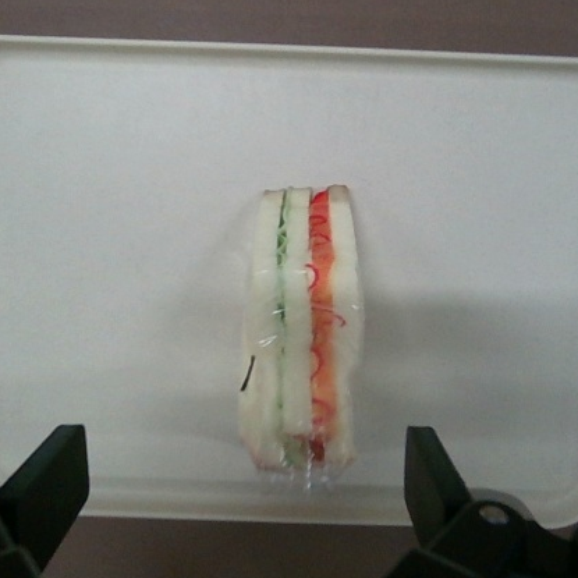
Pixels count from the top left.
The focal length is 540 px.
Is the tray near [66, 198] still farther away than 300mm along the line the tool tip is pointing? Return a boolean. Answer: False
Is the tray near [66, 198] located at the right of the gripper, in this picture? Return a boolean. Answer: False
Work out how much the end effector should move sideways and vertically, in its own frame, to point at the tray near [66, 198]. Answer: 110mm to the left, 64mm up
